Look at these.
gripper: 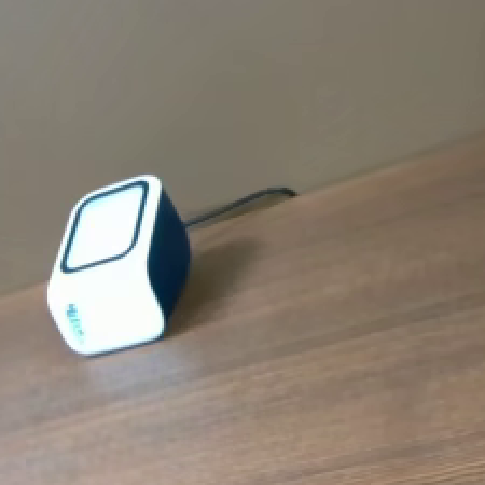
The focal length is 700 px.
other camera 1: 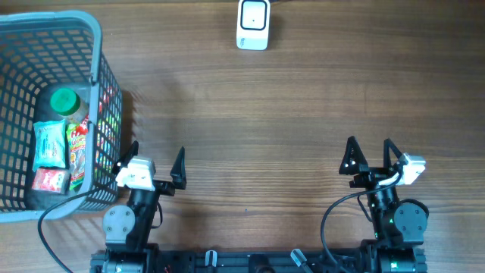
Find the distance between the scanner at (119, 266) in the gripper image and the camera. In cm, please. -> The z-distance from the camera to the scanner at (119, 266) in the gripper image is 51.0 cm.
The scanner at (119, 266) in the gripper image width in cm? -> In reality, the scanner at (119, 266) in the gripper image is 11.0 cm wide.
